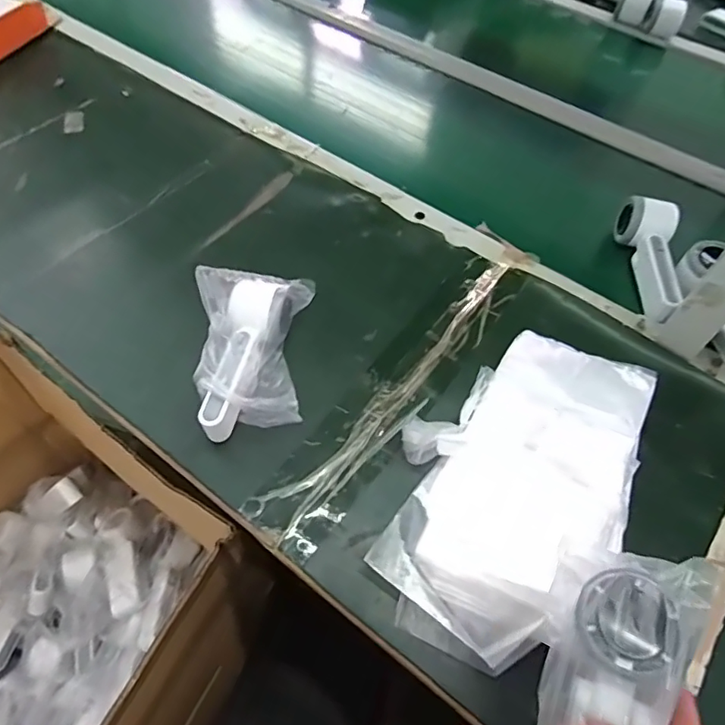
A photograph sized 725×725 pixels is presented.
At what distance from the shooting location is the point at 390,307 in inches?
23.64

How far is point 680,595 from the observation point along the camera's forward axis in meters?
0.305

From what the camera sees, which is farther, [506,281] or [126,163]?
[126,163]

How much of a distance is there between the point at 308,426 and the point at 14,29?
2.621ft

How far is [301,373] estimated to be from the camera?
1.807 feet

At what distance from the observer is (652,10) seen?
949 mm

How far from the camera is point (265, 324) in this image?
53.1 cm

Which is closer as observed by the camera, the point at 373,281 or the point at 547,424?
the point at 547,424

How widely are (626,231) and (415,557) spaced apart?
0.477 metres

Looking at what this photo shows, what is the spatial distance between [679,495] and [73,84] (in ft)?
3.128

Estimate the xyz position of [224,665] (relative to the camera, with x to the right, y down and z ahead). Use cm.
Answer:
(-17.0, 37.4, 66.9)

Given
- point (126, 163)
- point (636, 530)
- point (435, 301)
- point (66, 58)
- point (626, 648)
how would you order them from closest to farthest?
1. point (626, 648)
2. point (636, 530)
3. point (435, 301)
4. point (126, 163)
5. point (66, 58)

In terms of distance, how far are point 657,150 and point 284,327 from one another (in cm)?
62.4

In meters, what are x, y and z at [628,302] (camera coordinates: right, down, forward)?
(0.325, -0.074, 0.662)

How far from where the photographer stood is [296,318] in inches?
23.08

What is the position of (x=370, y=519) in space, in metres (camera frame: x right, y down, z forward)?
(0.007, 0.136, 0.471)

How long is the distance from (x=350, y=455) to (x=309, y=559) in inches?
3.88

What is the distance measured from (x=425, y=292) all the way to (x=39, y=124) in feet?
1.959

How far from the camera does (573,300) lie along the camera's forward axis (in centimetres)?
60.6

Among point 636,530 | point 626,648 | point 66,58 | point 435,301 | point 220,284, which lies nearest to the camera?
point 626,648

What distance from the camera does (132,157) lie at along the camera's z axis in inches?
28.58

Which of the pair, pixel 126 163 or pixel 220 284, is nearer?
pixel 220 284

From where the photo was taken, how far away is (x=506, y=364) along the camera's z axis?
0.517m
